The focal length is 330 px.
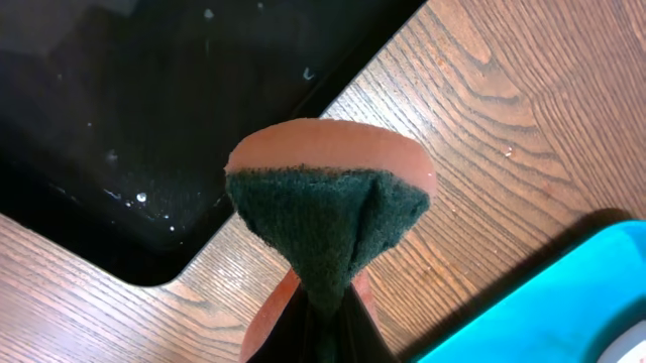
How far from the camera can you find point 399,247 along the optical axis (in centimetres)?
27.1

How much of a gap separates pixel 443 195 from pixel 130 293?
0.258 metres

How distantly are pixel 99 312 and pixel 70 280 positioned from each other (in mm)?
34

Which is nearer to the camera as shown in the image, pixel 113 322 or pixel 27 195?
pixel 27 195

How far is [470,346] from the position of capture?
1.041 ft

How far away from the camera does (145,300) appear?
10.19 inches

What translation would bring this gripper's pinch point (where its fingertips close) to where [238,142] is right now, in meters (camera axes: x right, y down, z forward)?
(-0.057, -0.061, 0.127)

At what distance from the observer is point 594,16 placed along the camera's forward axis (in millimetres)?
227

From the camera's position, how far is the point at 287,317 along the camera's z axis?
0.231 ft

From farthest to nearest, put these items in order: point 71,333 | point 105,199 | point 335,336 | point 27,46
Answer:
point 71,333
point 105,199
point 27,46
point 335,336

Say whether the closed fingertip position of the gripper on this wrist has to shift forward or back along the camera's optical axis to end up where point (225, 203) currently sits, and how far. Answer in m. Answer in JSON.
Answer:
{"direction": "forward", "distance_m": 0.134}

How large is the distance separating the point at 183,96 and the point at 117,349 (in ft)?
0.724

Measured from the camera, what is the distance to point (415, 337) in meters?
0.308

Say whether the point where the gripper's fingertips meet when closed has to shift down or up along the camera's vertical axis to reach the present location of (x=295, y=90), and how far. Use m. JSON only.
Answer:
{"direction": "up", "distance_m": 0.094}

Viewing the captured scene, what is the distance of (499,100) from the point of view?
0.784 ft

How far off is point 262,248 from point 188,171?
0.264ft

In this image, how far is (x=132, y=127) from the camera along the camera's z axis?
0.211 meters

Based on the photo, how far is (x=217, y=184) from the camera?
0.756ft

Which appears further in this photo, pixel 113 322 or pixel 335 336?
pixel 113 322

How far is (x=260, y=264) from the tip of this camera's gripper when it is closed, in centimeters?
17.5

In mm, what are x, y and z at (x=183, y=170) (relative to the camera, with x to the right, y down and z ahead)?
(-97, -8, 225)

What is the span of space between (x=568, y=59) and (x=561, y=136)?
2.27 inches

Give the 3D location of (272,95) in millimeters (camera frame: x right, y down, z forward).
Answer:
(-34, -57, 215)

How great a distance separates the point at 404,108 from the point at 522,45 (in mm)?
93

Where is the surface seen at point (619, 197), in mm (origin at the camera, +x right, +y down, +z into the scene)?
(258, 13, 283)

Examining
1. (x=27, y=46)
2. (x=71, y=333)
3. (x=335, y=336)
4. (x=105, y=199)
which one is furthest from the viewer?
(x=71, y=333)
